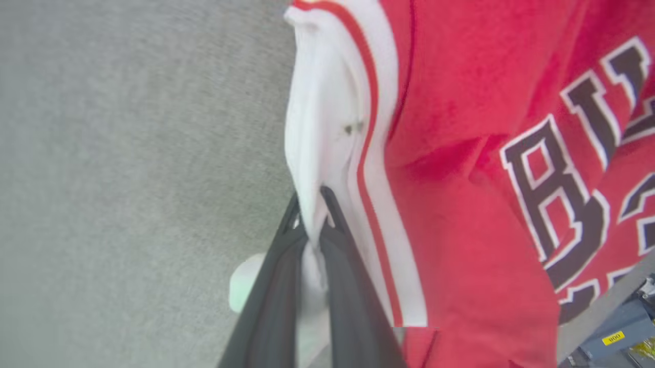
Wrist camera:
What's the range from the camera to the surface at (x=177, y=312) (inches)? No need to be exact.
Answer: Approximately 7 in
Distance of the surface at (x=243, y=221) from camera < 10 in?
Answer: Yes
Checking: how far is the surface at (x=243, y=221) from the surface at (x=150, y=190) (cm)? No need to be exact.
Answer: Approximately 6 cm
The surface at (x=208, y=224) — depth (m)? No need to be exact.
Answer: Approximately 0.15 m
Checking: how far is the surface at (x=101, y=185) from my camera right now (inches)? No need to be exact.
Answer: Approximately 6 in
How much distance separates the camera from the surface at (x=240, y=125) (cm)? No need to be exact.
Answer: Approximately 13 cm
